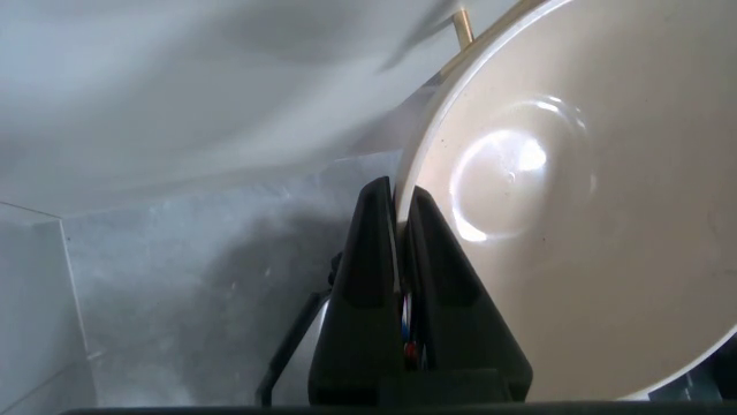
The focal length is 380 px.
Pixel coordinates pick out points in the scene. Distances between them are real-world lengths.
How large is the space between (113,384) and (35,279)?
0.240m

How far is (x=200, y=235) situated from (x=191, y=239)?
17 millimetres

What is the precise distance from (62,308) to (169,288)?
0.149m

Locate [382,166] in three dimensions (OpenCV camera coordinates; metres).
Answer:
(0.032, -0.101, 0.803)

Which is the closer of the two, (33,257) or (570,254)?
(570,254)

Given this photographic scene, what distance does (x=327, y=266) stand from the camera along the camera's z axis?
77.3 cm

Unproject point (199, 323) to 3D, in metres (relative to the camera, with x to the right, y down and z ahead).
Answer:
(-0.303, 0.197, 0.674)

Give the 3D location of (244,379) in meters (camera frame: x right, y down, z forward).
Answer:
(-0.227, 0.305, 0.689)

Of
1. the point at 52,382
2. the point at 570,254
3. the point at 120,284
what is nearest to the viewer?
the point at 570,254

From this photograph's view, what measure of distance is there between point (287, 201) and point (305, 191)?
0.040 metres

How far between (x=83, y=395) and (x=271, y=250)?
0.359 metres

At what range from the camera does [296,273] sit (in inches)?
29.31

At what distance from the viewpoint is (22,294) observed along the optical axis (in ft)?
1.510

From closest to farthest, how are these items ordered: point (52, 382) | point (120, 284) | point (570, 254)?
point (570, 254)
point (52, 382)
point (120, 284)

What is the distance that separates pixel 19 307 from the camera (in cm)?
44.6

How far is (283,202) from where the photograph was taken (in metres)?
0.712

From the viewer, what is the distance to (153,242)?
644mm

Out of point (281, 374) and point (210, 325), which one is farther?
point (210, 325)

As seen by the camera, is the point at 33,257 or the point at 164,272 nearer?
the point at 33,257

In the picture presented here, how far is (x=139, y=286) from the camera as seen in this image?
64.3cm

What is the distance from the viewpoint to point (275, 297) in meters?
0.726

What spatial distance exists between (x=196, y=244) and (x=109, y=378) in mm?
260

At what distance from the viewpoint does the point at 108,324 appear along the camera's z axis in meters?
0.626
